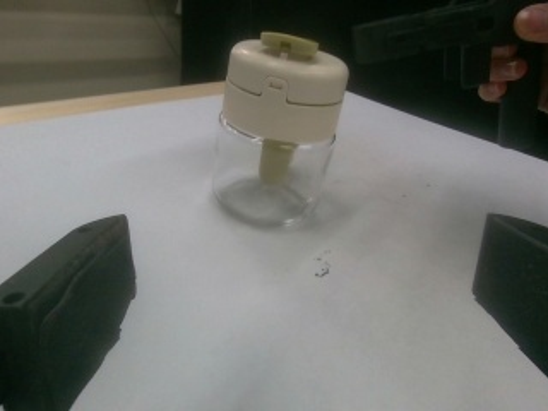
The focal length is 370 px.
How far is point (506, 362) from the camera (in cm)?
20.6
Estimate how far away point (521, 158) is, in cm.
50.6
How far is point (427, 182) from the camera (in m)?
0.391
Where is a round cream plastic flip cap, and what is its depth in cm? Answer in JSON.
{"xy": [286, 77], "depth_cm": 21.4}
